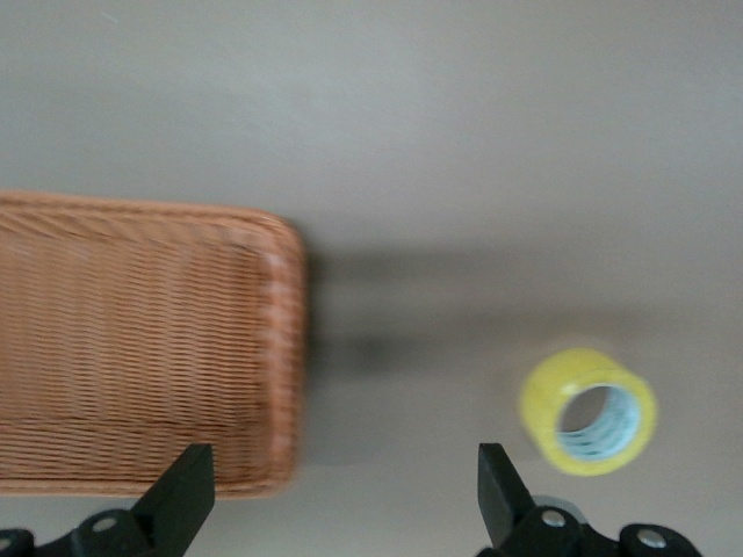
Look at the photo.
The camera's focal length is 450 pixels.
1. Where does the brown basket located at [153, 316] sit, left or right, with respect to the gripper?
Left.
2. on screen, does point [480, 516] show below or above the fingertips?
Below.
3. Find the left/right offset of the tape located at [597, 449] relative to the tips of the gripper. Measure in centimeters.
Right: 21 cm.
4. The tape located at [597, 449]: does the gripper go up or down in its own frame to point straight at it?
Down.
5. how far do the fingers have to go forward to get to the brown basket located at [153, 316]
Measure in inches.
9 in.
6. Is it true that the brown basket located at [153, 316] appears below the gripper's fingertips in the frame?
No.
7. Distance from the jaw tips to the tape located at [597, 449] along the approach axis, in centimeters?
24 cm.
